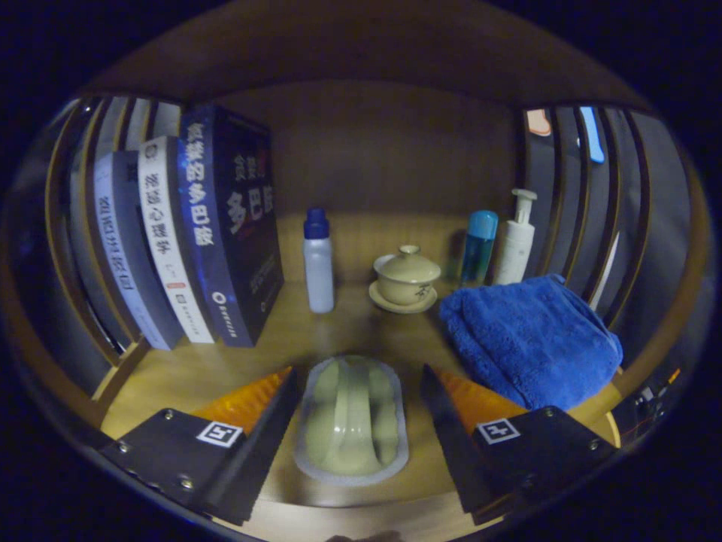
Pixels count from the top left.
**Which one is deeper in the image, the pale oval dish seen at x=352, y=418 or point x=461, y=162?**
point x=461, y=162

**Is point x=451, y=396 further back in the scene than the white bottle seen at x=319, y=263? (yes/no)**
no

**Which sits closer to the camera, point x=441, y=310 or the blue towel seen at x=531, y=339, in this frame?**
blue towel seen at x=531, y=339

**Depth reading at point x=275, y=141 in m?**
0.276

